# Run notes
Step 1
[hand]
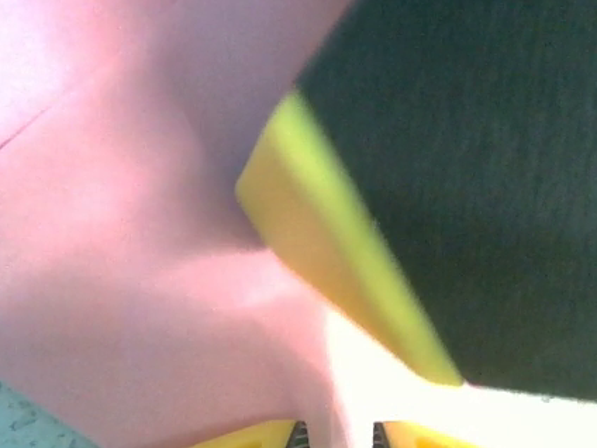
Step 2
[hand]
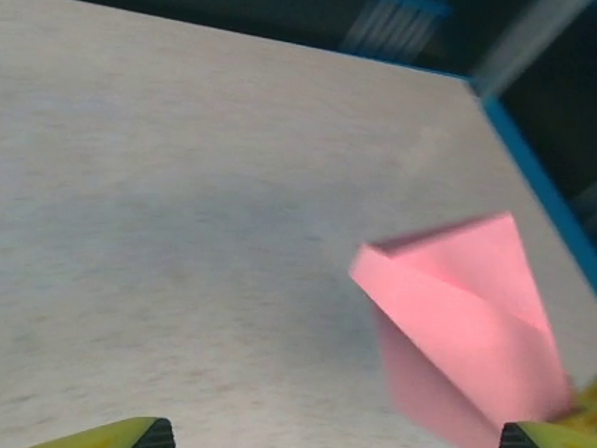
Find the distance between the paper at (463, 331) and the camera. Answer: 24.8 centimetres.
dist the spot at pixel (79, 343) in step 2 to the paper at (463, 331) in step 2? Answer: 24.9 centimetres.
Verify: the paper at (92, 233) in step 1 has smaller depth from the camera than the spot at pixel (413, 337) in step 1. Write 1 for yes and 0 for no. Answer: 0
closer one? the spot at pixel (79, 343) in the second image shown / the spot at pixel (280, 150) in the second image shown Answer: The spot at pixel (79, 343) in the second image shown.
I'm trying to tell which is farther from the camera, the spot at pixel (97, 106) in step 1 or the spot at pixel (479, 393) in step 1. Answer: The spot at pixel (479, 393) in step 1.
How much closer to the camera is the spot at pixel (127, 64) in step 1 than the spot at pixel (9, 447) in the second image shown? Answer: 23.2 centimetres.
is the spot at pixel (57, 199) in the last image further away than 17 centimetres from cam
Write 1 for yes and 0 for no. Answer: 1
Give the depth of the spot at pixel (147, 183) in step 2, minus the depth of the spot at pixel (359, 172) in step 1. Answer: 41.5 centimetres.
